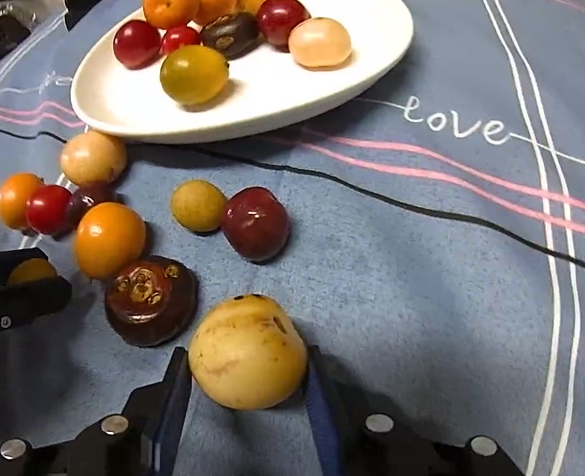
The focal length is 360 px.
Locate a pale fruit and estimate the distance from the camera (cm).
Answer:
(248, 352), 9.5 cm

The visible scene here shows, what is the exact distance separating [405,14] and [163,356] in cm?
25.5

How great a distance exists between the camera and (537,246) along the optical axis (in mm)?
141

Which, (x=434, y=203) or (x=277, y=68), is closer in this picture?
(x=434, y=203)

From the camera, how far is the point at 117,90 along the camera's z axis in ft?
0.785

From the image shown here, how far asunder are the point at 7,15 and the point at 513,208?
1.695 meters

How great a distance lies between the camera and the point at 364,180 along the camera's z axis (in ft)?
0.568

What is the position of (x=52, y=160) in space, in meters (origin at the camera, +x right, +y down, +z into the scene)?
(-0.180, -0.064, 0.223)

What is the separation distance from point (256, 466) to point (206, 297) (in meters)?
0.077

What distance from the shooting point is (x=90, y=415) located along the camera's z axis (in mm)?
129

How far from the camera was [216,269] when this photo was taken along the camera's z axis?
162 millimetres

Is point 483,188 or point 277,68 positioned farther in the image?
point 277,68

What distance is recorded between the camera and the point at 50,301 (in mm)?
130

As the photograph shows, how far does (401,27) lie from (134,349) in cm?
24.5

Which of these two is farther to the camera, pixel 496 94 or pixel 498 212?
pixel 496 94

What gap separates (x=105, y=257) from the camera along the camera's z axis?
148 mm

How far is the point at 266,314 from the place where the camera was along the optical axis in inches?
4.16

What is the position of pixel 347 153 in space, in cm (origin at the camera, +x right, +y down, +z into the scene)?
(2.9, -4.5, 18.4)
